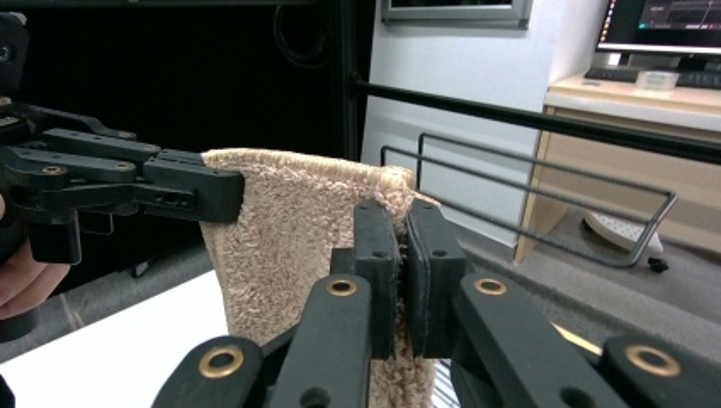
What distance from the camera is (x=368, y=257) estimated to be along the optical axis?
7.7 centimetres

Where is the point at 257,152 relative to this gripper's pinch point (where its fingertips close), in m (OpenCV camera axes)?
(-0.053, -0.031, 0.048)

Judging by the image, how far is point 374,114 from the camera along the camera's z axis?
71.12 inches

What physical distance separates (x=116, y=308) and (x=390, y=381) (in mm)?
1607

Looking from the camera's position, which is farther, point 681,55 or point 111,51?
point 681,55

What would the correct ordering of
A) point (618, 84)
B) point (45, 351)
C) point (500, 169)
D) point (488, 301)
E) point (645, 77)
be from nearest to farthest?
point (488, 301) → point (45, 351) → point (645, 77) → point (618, 84) → point (500, 169)

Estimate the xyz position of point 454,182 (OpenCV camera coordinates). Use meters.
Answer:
(0.419, -0.097, 1.612)

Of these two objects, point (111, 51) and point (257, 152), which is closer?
point (257, 152)

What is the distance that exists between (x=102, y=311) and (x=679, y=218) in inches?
77.37

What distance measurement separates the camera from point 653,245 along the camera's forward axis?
1451mm

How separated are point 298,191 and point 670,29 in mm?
1666

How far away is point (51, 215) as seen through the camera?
0.14 m

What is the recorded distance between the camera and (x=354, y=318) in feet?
0.20

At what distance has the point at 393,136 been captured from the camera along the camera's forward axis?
1772 millimetres

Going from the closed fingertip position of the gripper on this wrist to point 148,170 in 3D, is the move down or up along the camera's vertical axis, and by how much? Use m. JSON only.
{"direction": "up", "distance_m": 0.023}

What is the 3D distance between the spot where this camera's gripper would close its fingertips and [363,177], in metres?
0.02

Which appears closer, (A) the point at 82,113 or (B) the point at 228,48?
(A) the point at 82,113

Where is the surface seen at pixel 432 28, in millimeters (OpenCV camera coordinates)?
(284, -681, 1413)

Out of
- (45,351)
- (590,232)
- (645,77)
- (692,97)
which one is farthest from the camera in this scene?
(590,232)

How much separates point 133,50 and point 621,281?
6.198 feet

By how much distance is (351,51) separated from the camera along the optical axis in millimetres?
1426

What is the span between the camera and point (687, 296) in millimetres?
1334

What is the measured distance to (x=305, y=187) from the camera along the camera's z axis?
146 mm

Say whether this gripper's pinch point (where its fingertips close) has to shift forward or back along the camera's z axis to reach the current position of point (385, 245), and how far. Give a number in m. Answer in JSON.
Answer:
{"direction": "back", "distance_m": 0.030}

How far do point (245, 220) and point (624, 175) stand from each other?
136.2 cm

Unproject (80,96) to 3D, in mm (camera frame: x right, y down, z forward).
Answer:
(-807, -316, 1060)

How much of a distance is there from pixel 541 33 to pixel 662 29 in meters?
0.48
